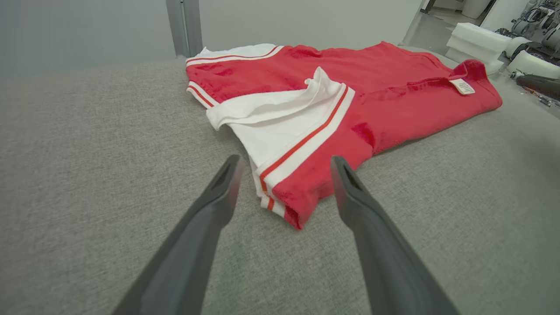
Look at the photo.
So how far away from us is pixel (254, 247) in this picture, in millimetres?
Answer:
It's roughly 128 millimetres from the lens.
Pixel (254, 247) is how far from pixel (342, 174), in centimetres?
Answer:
roughly 7.4 centimetres
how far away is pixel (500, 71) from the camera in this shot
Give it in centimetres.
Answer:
Looks like 180.9 centimetres.
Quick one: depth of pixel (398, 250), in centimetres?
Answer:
Around 5.9 centimetres.
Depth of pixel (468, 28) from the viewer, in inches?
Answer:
63.5 inches or so.
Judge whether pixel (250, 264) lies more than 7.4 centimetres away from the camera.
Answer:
yes
